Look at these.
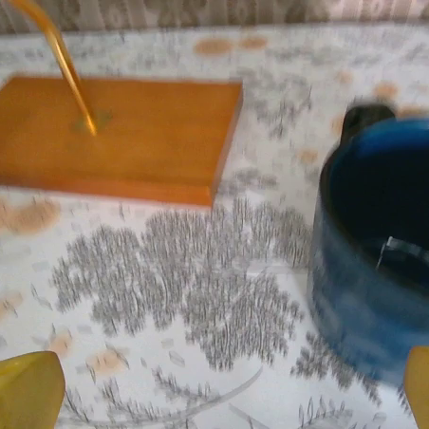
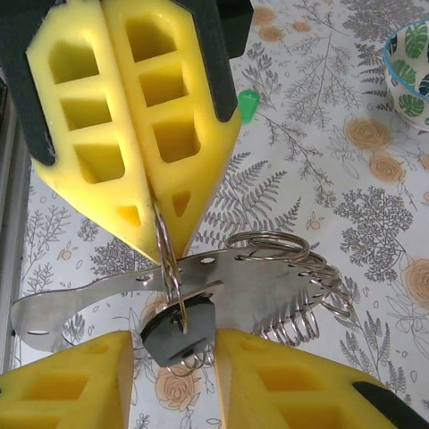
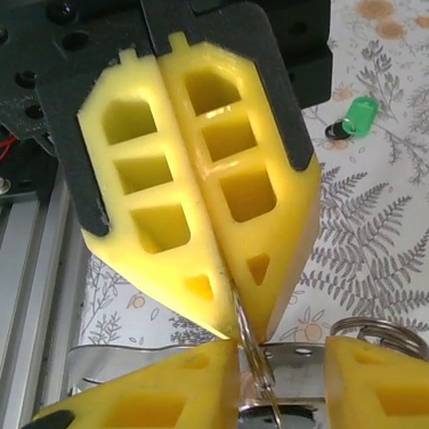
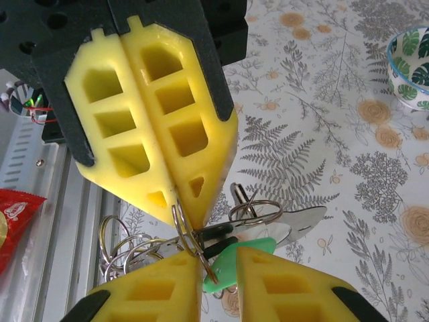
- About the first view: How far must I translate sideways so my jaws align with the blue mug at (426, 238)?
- Should be 3.9 in to the right.
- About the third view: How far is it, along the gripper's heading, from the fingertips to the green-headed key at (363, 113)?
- 11.5 in forward.
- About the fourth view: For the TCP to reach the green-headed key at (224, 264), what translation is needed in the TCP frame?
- Move the gripper 0.1 in to the right, 0.2 in down and 0.1 in forward.
